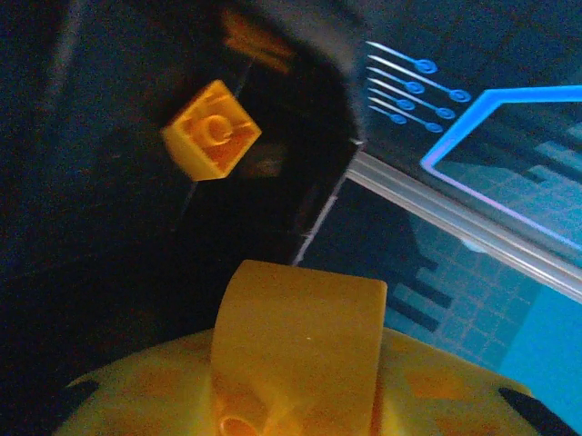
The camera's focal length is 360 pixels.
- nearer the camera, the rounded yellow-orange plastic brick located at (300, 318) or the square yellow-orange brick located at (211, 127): rounded yellow-orange plastic brick
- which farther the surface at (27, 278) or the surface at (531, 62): surface at (531, 62)
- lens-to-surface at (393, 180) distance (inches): 22.2
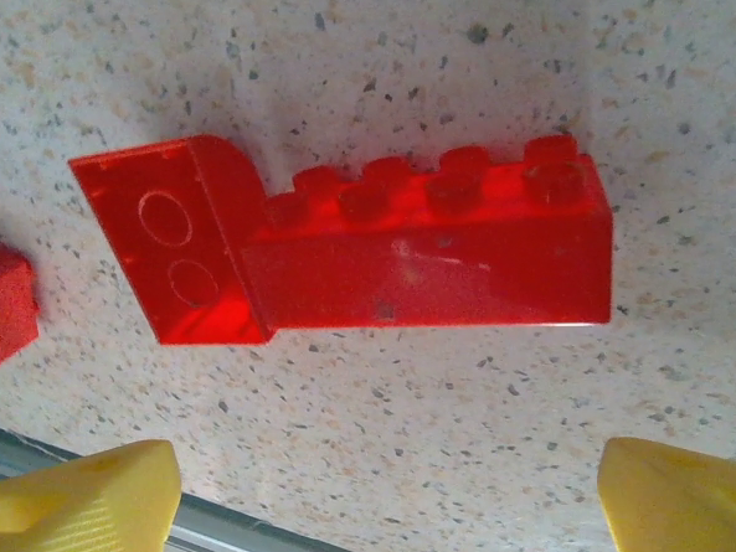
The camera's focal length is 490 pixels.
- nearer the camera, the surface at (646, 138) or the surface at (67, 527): surface at (67, 527)
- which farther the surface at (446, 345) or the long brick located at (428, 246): surface at (446, 345)
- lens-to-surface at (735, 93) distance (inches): 3.2
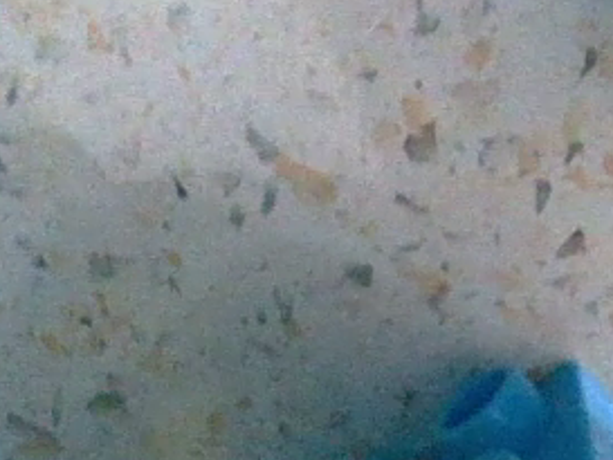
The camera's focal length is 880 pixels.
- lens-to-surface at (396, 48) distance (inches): 2.9
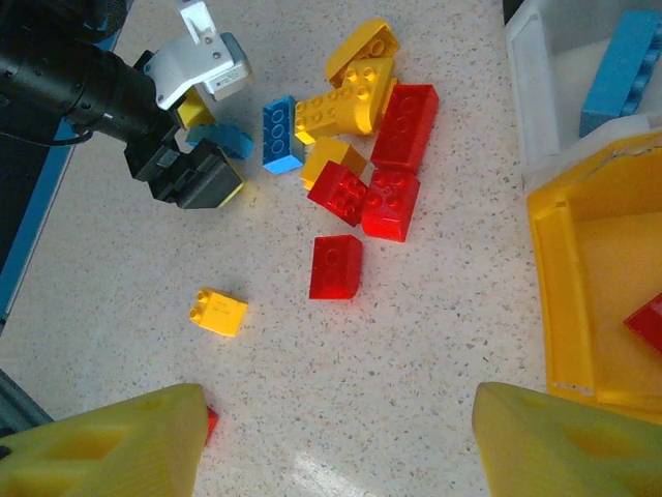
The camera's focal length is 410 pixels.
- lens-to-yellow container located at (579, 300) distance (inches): 7.8
